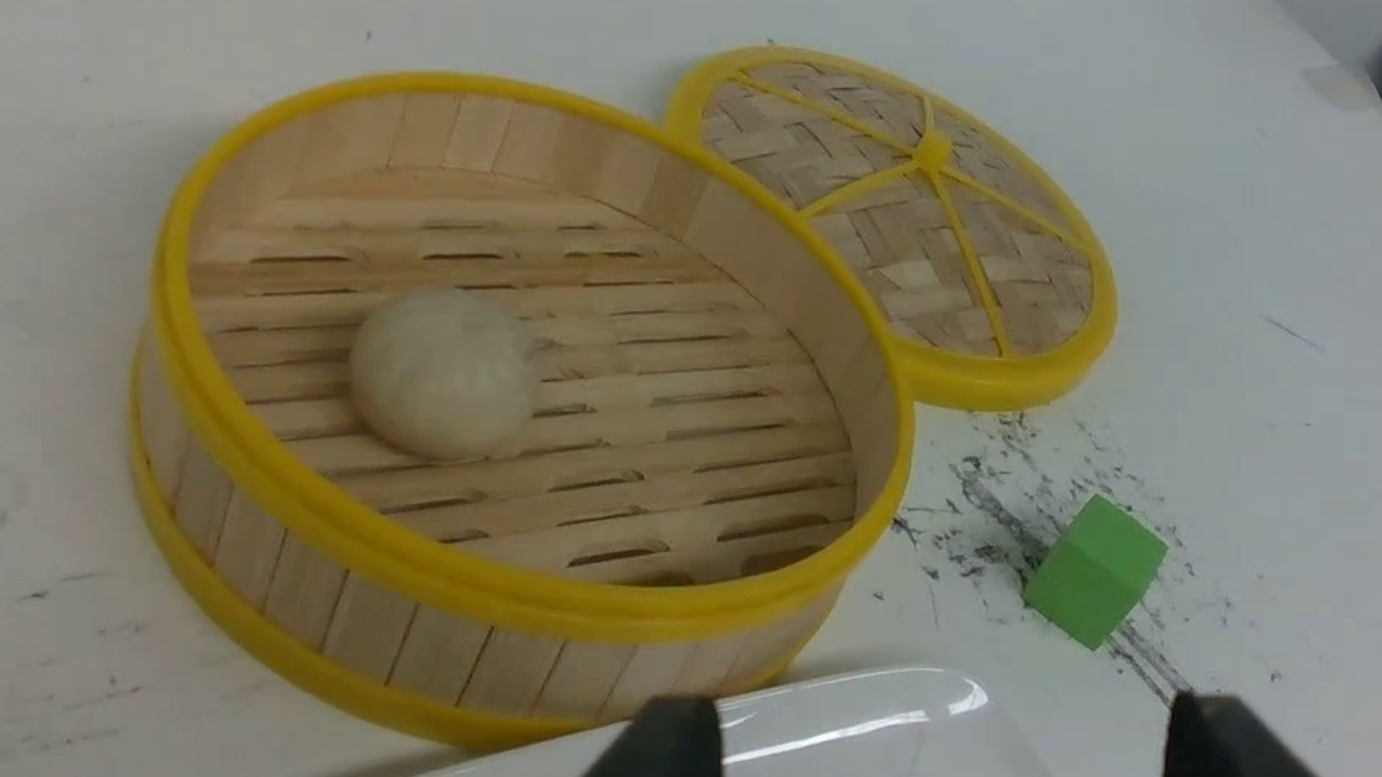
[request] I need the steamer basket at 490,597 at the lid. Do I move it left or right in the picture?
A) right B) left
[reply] A) right
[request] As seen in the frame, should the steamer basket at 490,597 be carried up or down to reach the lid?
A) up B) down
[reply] A) up
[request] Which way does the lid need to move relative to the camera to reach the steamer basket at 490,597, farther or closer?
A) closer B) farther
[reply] A) closer
